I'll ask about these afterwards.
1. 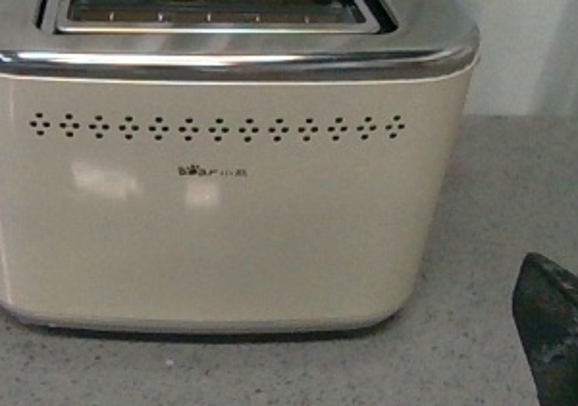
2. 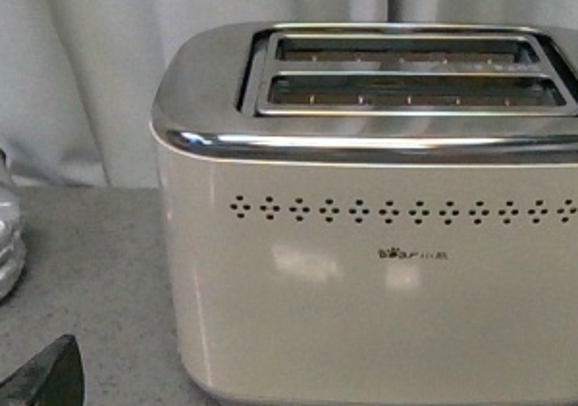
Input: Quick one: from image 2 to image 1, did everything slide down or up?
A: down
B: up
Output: B
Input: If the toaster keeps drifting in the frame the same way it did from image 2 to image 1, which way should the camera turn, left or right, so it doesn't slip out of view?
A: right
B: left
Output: B
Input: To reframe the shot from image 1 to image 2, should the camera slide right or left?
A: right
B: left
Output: B
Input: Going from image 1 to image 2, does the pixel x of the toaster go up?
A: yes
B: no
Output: A
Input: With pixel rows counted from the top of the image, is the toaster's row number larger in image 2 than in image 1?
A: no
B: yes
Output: B
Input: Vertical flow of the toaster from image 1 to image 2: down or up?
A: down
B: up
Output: A
